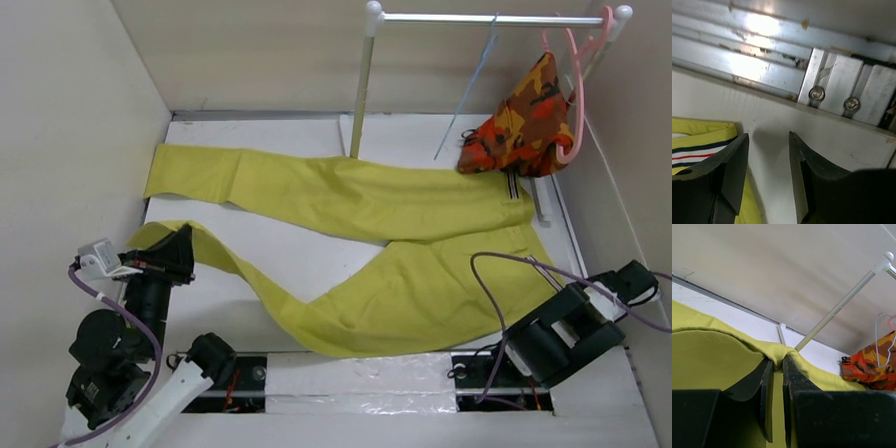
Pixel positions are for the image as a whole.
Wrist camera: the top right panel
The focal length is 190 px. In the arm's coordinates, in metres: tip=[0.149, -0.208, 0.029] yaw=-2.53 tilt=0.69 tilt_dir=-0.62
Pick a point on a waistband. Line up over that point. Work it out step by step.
Waistband: pixel (681, 156)
Going straight down, the gripper lands at: (770, 134)
Gap right in the picture ≈ -0.085 m
Gap up in the picture ≈ -0.026 m
Picture right, in the arm's axes = (cos(yaw), sin(yaw)) = (cos(-2.53), sin(-2.53)) = (-0.819, -0.574)
Picture up, in the arm's axes = (-sin(yaw), cos(yaw)) = (0.574, -0.819)
Move = gap right · picture right + gap up · picture up = -0.085 · (-0.819, -0.574) + (-0.026) · (0.574, -0.819) = (0.055, 0.070) m
Goal = tip + move = (0.149, -0.208) + (0.055, 0.070) = (0.204, -0.138) m
Distance to move = √(0.055² + 0.070²) = 0.089 m
Lined up before the move (within 0.02 m)? 0.089 ≥ 0.02, so no
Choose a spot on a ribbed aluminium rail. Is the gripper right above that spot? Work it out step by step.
Ribbed aluminium rail: pixel (742, 51)
Going straight down, the gripper lands at: (770, 134)
Gap right in the picture ≈ -0.028 m
Gap up in the picture ≈ 0.068 m
Picture right, in the arm's axes = (cos(yaw), sin(yaw)) = (cos(-2.53), sin(-2.53)) = (-0.819, -0.574)
Picture up, in the arm's axes = (-sin(yaw), cos(yaw)) = (0.574, -0.819)
Move = gap right · picture right + gap up · picture up = -0.028 · (-0.819, -0.574) + 0.068 · (0.574, -0.819) = (0.062, -0.040) m
Goal = tip + move = (0.149, -0.208) + (0.062, -0.040) = (0.211, -0.248) m
Distance to move = √(0.062² + (-0.040)²) = 0.074 m
Lined up (within 0.02 m)? 0.074 ≥ 0.02, so no
